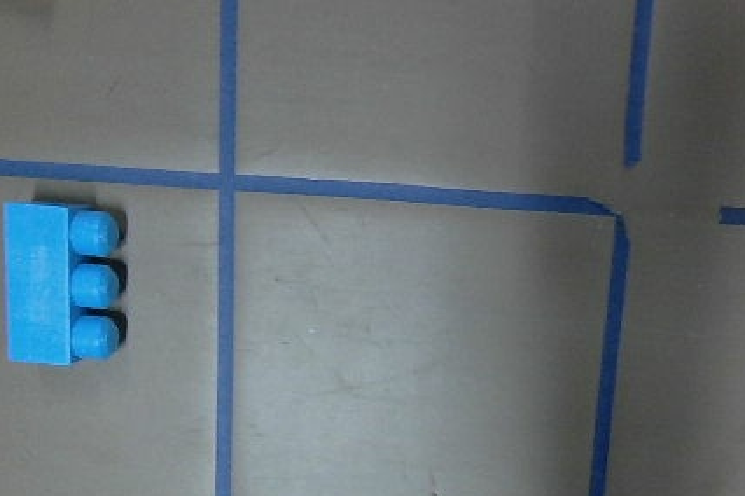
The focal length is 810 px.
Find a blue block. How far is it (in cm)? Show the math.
Location: (58, 282)
Endpoints: (62, 205), (62, 364)
Apparent size = 364 - 205 = 159 px
Real size ~ 9.4 cm
Distance from the camera = focal length * real size / apparent size = 810 * 9.4 / 159 = 47.9 cm
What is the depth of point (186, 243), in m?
0.50
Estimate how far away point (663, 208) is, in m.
0.48
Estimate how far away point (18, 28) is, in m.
0.48
